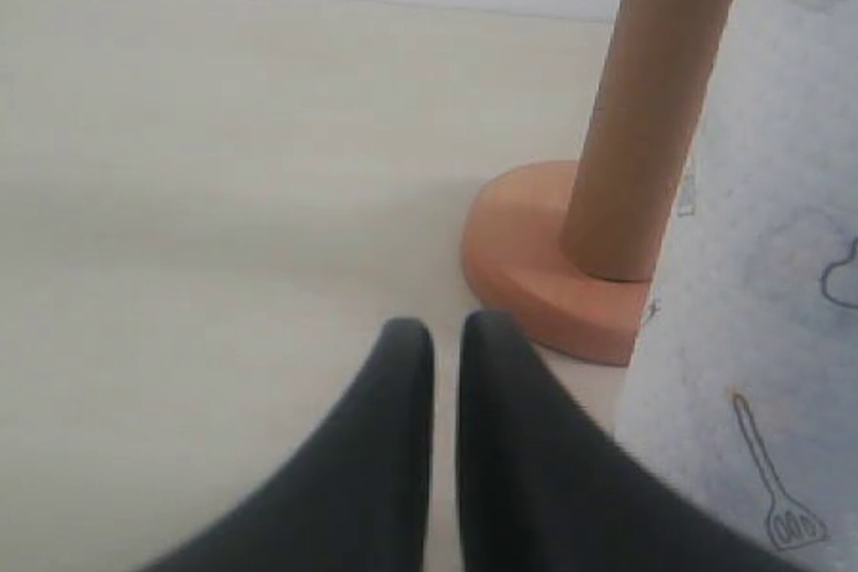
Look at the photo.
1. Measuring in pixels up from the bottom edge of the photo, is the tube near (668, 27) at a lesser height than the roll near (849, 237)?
No
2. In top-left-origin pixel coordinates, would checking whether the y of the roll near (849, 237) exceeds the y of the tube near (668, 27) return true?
Yes
